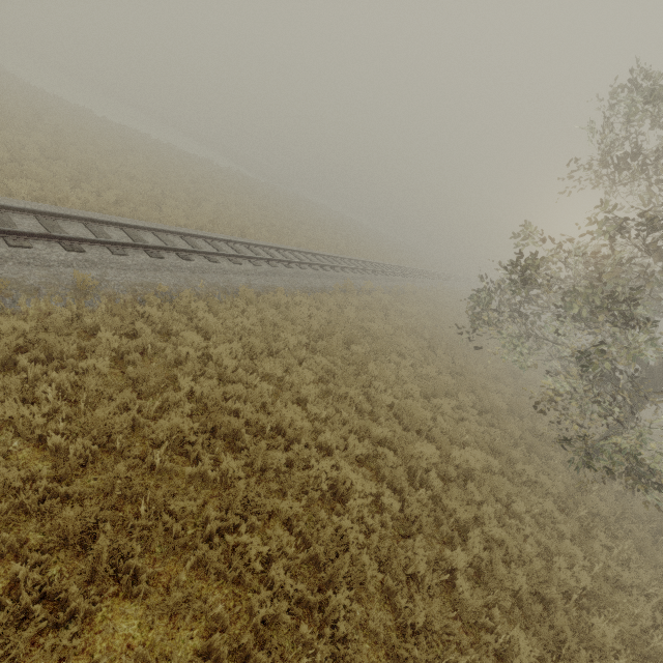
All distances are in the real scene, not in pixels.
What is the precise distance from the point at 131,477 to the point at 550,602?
8.08 meters

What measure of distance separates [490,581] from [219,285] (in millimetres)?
10443

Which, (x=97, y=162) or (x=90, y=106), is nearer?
(x=97, y=162)

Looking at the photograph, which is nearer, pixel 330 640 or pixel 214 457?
pixel 330 640

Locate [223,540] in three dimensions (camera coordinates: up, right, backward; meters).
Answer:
(-2.86, -1.48, -4.54)

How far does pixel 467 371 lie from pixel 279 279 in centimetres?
945

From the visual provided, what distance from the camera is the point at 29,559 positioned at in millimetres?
3652

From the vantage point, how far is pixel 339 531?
5520 mm

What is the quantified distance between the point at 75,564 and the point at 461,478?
26.7 ft

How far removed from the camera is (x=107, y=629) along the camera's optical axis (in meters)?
3.61

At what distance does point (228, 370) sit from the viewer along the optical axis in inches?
311

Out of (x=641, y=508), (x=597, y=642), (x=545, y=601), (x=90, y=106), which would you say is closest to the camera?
(x=597, y=642)

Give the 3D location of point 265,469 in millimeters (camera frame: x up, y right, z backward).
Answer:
(-2612, -1243, -6262)

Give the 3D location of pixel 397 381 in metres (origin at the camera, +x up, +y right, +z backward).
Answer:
(-1.76, 2.30, -11.59)

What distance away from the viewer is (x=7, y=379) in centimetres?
515

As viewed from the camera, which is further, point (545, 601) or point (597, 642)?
point (545, 601)

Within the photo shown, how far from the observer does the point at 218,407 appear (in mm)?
6309

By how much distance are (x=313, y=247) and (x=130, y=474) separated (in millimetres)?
19630

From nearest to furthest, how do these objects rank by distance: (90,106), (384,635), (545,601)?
(384,635) < (545,601) < (90,106)

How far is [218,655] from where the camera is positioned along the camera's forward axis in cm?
372

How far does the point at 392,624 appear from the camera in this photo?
4836 mm

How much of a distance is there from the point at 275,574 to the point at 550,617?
536 centimetres

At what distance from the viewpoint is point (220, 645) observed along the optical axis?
368cm
